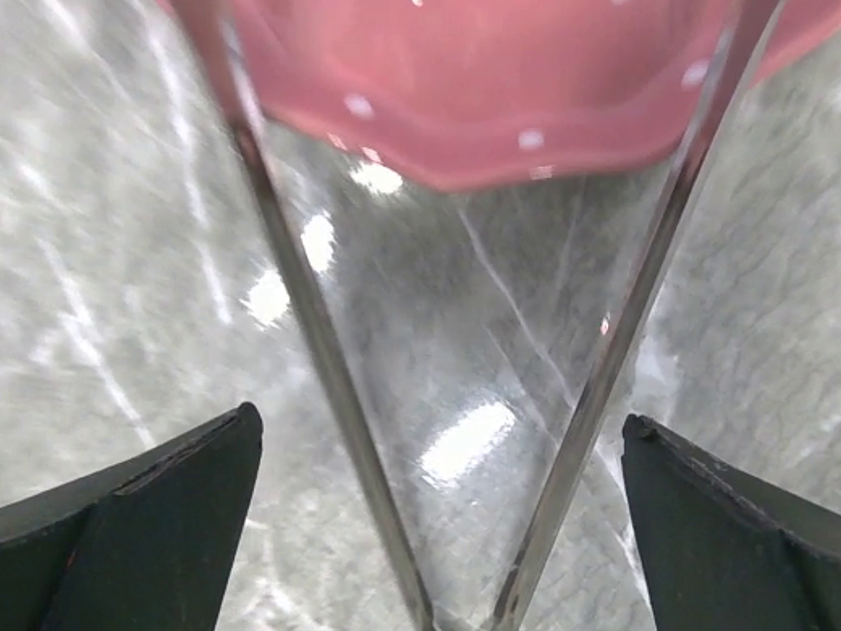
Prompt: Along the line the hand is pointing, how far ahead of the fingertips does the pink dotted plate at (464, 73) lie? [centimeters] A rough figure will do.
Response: About 7 cm, forward only.

